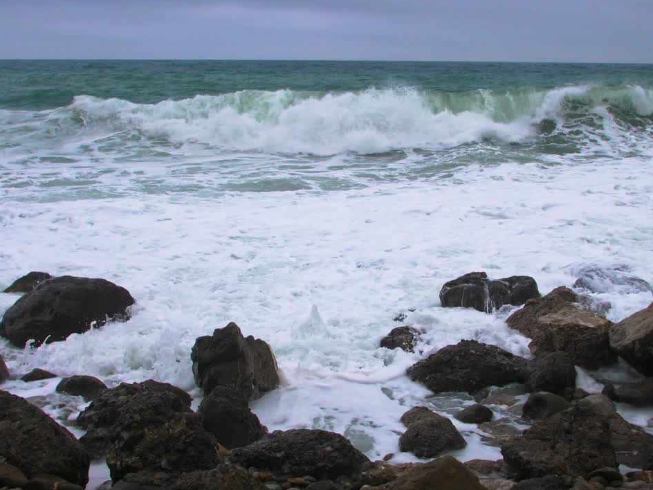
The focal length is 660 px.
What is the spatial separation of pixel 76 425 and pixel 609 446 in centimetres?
306

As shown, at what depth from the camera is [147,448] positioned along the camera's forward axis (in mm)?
3238

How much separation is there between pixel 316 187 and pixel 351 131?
537cm

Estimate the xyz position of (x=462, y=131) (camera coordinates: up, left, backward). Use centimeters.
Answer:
(291, -348, -1667)

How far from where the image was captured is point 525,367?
4570 millimetres

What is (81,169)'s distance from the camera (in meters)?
12.6

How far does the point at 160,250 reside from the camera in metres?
7.51

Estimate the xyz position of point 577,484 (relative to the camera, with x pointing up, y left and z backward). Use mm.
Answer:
(-1111, -1166, -3001)

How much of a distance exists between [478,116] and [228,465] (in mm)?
16016

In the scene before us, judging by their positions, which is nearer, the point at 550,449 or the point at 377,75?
the point at 550,449

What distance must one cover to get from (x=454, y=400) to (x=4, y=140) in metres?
14.5

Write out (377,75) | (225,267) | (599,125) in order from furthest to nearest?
(377,75) → (599,125) → (225,267)

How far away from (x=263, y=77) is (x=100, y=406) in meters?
30.8

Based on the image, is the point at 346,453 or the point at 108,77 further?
the point at 108,77

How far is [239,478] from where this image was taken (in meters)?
2.86

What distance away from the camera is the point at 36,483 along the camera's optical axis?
304 centimetres

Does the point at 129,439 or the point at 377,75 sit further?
the point at 377,75

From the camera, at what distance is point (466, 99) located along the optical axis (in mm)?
18848

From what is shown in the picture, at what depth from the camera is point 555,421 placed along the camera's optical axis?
136 inches

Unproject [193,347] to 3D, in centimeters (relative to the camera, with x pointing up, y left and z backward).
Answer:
(-73, 95, -476)

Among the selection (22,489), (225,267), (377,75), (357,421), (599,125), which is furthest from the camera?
(377,75)

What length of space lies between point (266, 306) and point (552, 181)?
6.98 metres

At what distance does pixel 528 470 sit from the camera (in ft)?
10.4
